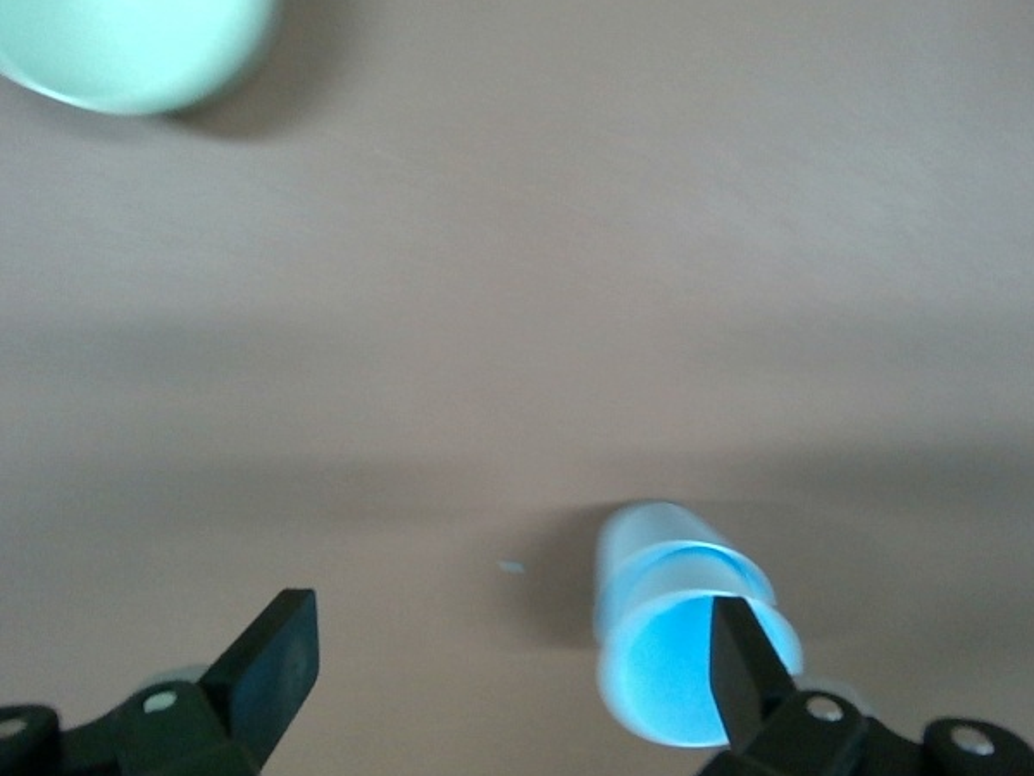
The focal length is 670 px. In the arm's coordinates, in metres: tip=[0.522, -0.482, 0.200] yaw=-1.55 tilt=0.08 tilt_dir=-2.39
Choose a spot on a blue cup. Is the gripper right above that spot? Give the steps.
Blue cup: at (664, 564)
Going straight down, the gripper lands at: (519, 437)
Error right in the image ≈ 0.063 m
Error up in the image ≈ -0.039 m
Image right, in the arm's axes = (cos(yaw), sin(yaw)) = (cos(-1.55), sin(-1.55)) = (0.021, -1.000)
Image up, in the arm's axes = (-sin(yaw), cos(yaw)) = (1.000, 0.021)
Move = error right × image right + error up × image up = 0.063 × (0.021, -1.000) + (-0.039) × (1.000, 0.021) = (-0.038, -0.064) m
New position = tip + move = (0.522, -0.482) + (-0.038, -0.064) = (0.484, -0.546) m
Distance to move = √((-0.038)² + (-0.064)²) = 0.074 m
Lined up (within 0.02 m)? 0.074 ≥ 0.02, so no
